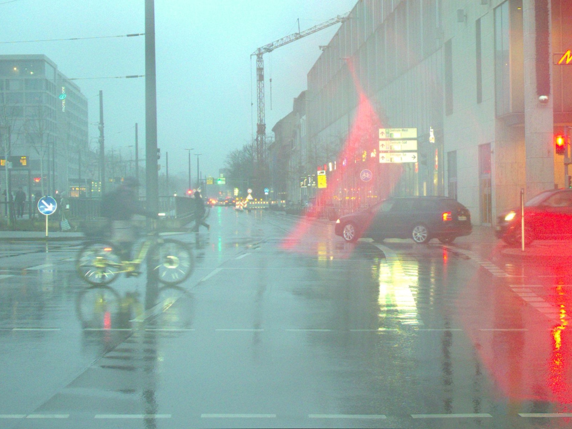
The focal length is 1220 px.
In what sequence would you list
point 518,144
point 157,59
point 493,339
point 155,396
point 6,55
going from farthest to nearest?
point 493,339, point 518,144, point 157,59, point 6,55, point 155,396

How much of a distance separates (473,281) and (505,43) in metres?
11.6

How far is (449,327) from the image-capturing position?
5652 centimetres

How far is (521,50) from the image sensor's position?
48157 mm

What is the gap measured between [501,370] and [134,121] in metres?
24.1

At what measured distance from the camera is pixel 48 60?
39.1 m

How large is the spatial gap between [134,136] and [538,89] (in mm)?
15531

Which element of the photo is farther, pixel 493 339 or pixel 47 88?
pixel 493 339

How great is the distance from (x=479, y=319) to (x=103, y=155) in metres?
23.1

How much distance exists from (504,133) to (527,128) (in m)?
0.94

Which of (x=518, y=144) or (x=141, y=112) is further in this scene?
(x=518, y=144)

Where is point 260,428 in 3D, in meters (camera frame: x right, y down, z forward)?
(-0.16, 1.35, 7.80)

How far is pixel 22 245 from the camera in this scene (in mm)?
39290

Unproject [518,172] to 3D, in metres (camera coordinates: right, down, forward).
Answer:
(9.64, -1.75, 50.81)

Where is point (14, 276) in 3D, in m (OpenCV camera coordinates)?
(-8.66, 1.97, 39.13)

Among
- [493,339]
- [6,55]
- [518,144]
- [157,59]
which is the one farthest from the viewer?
[493,339]

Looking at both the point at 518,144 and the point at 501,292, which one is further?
the point at 501,292

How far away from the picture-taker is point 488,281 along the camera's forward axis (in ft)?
184

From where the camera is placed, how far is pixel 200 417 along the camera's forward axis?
814 cm

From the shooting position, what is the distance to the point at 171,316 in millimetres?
18871

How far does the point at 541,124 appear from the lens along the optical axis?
148ft

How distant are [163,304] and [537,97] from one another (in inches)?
1163

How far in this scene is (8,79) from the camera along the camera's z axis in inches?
1534
